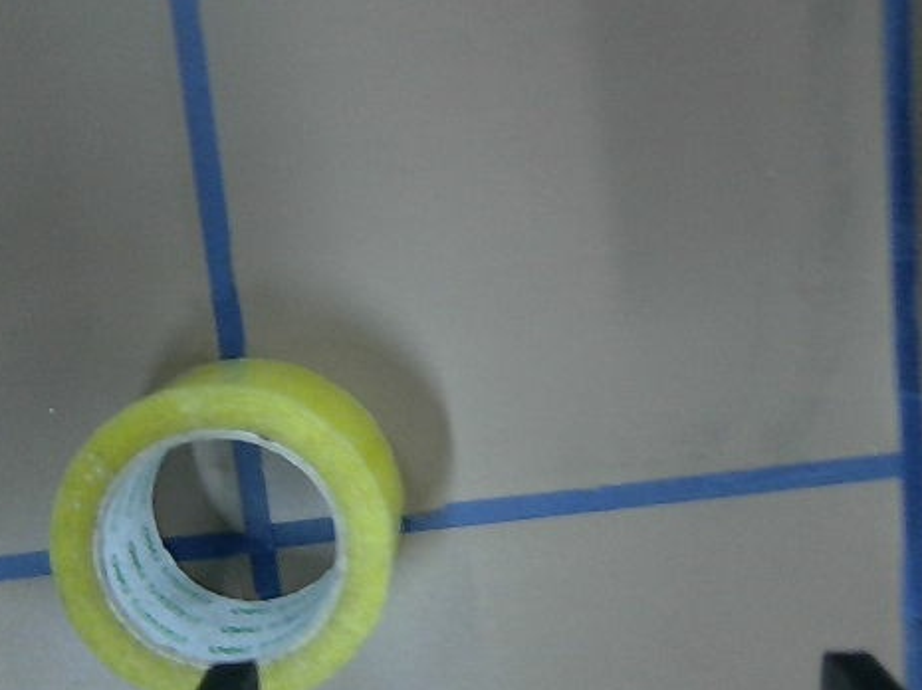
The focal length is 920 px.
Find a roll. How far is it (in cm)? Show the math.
Location: (155, 627)
Edge pixels: (52, 526), (397, 534)
Size in pixels = √((397 - 52)² + (534 - 526)²) = 345 px
Real size ≈ 11.0 cm
Distance = focal length × real size / size in pixels = 920 × 11.0 / 345 = 29.3 cm
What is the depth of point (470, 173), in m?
0.322
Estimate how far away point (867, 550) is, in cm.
34.2
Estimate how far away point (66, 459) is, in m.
0.341
